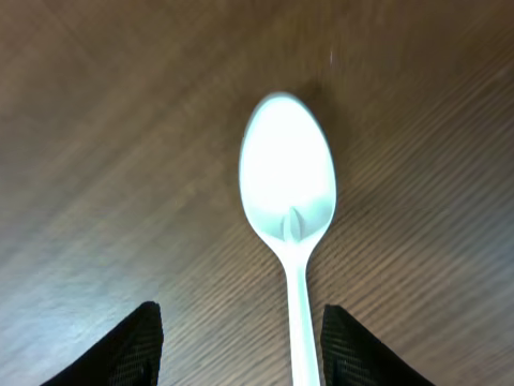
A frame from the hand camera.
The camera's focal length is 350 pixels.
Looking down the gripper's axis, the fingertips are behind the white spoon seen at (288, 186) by 0.058 metres.
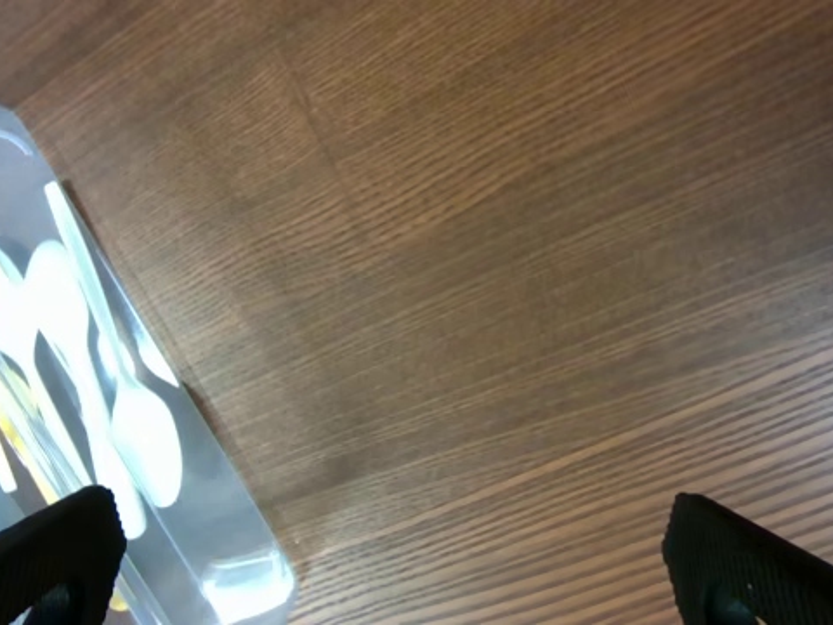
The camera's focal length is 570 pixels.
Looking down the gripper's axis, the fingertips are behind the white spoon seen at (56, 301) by 0.187 metres.
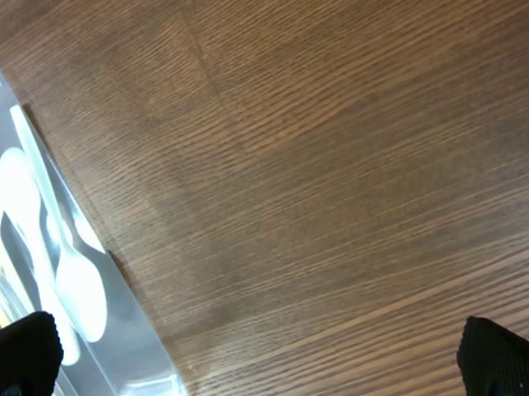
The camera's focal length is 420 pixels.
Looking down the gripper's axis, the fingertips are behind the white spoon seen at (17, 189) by 0.187 metres.
